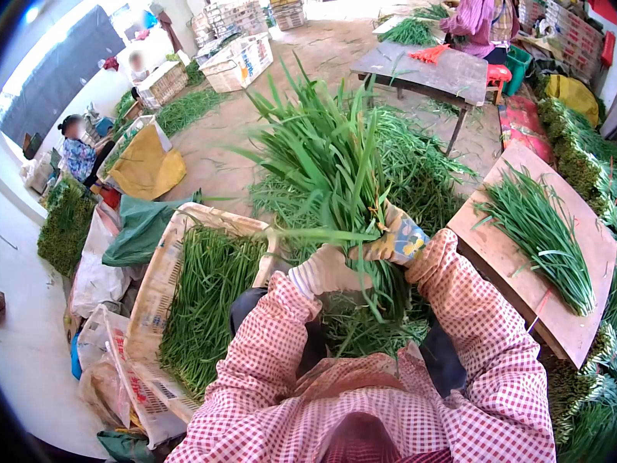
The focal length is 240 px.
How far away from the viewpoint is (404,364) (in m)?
0.424

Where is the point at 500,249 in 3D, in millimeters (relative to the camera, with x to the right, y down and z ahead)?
(448, 46, 419)

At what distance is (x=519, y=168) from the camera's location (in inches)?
18.90

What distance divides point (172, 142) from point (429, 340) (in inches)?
87.98

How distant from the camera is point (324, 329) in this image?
818 millimetres

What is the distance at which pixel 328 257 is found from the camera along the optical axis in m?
0.332

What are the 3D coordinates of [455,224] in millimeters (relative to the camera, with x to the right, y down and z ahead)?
(345, -14, 483)

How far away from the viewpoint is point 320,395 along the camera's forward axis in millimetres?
333

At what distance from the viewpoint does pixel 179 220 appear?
0.809 meters

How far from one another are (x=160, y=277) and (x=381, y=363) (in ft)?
2.598

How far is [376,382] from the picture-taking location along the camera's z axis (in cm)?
32.8

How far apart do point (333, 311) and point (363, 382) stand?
0.493m

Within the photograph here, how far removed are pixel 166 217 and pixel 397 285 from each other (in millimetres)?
1271

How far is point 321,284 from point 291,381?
0.586ft

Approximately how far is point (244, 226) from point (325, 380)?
498 mm

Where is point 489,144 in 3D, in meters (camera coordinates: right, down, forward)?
(1.005, -0.489, 0.973)

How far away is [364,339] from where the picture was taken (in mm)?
702

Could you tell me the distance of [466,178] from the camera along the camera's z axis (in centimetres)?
93.9
